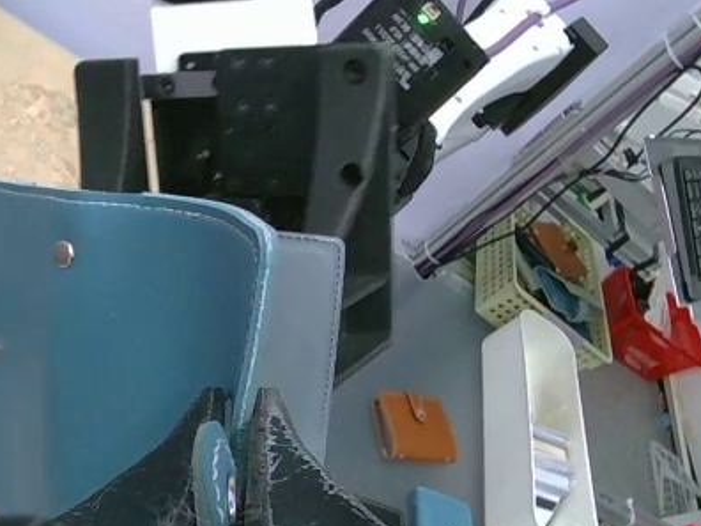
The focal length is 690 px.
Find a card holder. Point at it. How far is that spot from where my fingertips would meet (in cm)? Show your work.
Where the fingertips would meet: pixel (243, 403), depth ≈ 14.8 cm
Card holder: pixel (411, 422), depth ≈ 78.9 cm
Forward = object depth - fingertip depth = 78.9 - 14.8 = 64.1 cm
Right of the fingertips ≈ 15.7 cm
Down from the fingertips ≈ 12.9 cm
Straight-line distance = √(forward² + right² + down²) = √(64.1² + 15.7² + 12.9²) = 67.2 cm
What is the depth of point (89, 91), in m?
0.234
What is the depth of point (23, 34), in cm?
81.6
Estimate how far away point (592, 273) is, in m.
1.149
